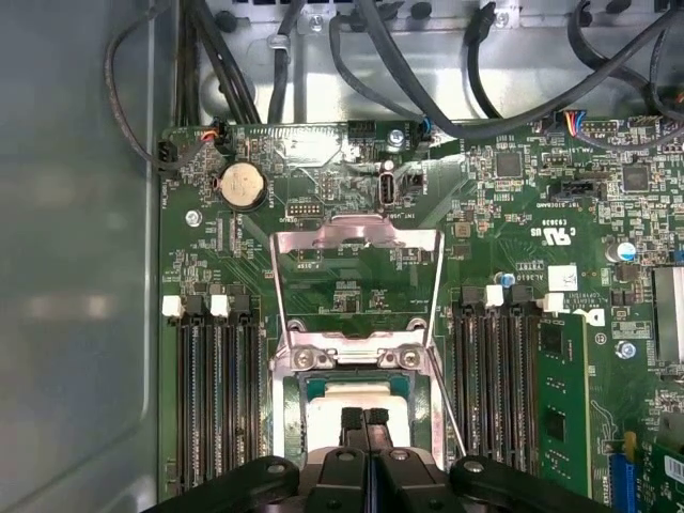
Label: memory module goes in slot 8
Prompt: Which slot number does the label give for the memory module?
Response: Slot 8

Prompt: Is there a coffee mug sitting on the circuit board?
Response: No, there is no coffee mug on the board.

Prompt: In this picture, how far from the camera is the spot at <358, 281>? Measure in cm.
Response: 19.3

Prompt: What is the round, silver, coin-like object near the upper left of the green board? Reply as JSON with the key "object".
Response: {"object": "coin cell battery"}

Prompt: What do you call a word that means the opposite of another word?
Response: An antonym

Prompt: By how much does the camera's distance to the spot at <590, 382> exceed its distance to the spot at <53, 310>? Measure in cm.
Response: 5.9

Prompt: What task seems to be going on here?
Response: A gripper seems to be working at the open processor socket of a computer motherboard.

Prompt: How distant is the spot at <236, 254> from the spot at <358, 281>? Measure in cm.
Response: 5.7

